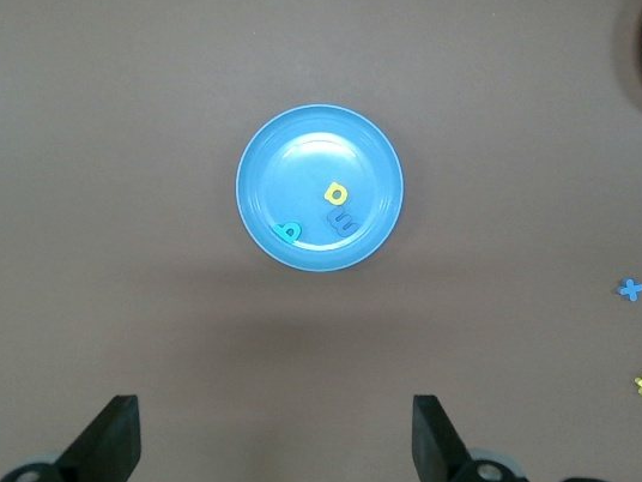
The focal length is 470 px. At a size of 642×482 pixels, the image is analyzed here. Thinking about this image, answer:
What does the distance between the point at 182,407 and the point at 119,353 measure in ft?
0.360

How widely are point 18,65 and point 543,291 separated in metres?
0.707

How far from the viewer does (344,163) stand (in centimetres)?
56.1

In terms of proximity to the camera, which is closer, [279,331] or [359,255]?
[359,255]

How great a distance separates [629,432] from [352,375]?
0.375 metres

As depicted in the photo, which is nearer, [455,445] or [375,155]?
[455,445]

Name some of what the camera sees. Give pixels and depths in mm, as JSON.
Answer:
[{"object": "blue plate", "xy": [303, 154], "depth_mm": 558}]

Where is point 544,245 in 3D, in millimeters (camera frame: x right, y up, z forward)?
(279, -5, 586)

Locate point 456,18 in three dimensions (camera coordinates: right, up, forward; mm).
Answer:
(160, 262, 542)

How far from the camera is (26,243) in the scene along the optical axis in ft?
1.891

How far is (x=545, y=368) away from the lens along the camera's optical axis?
2.006 feet

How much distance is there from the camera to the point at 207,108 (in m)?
0.554

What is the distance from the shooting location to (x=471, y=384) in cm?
61.3

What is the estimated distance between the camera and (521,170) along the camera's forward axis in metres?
0.572

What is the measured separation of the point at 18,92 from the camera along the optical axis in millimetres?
547

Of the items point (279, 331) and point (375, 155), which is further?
point (279, 331)

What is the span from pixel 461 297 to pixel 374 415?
0.192 m

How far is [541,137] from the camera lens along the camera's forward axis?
566 mm
